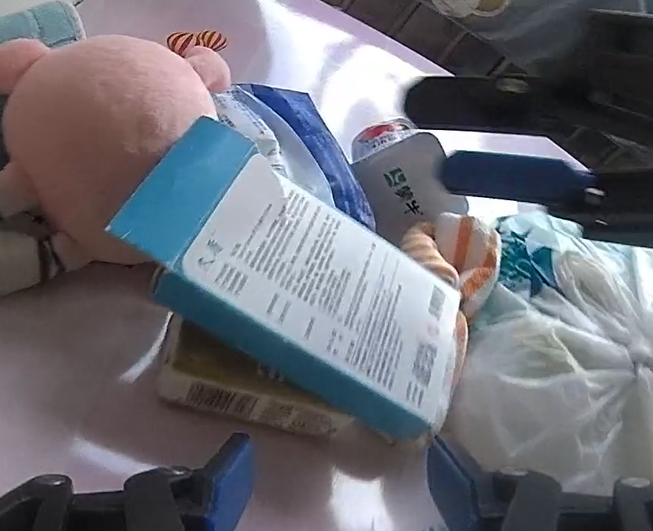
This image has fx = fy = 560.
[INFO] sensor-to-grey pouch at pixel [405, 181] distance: 11.2 in
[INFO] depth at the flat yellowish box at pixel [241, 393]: 7.5 in
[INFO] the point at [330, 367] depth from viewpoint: 6.7 in
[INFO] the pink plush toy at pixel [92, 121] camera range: 7.1 in
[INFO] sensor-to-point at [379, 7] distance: 55.0 in
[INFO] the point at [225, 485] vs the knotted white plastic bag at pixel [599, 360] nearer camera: the point at [225, 485]
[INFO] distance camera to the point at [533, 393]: 8.8 in
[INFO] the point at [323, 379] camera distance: 6.8 in
